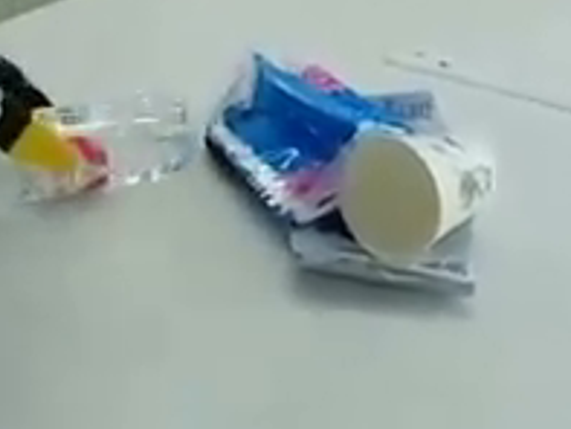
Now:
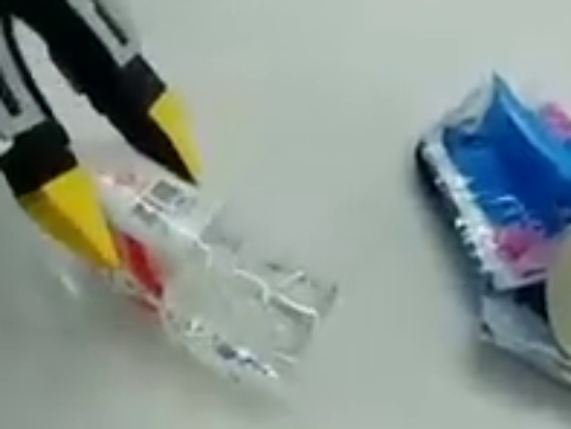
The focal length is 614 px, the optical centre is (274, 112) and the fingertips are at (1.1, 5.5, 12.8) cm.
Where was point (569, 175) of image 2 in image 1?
[336, 115]
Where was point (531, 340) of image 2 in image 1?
[339, 253]
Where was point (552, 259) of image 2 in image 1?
[338, 184]
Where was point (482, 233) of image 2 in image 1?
[276, 185]
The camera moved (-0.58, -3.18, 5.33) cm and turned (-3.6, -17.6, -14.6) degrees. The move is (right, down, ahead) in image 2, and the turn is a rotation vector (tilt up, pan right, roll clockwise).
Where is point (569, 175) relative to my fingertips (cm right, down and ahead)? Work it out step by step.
Match in image 1: (336, 115)
Lens distortion: too large to triangulate
Depth ≈ 31.1 cm
Right of the camera ≈ 16.3 cm
Down from the camera ≈ 3.5 cm
From the fingertips = (right, down, depth) - fingertips = (16.3, 3.5, 31.1) - (1.1, 5.5, 12.8) = (15.2, -2.0, 18.3) cm
Is that point where the fingertips would close? no
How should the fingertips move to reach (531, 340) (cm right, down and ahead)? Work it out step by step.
Match in image 1: (339, 253)
Lens distortion: too large to triangulate
Depth ≈ 26.8 cm
Right of the camera ≈ 12.7 cm
Down from the camera ≈ 11.2 cm
From the fingertips = (right, down, depth) - fingertips = (12.7, 11.2, 26.8) - (1.1, 5.5, 12.8) = (11.6, 5.7, 14.0) cm
Is that point where the fingertips would close? no
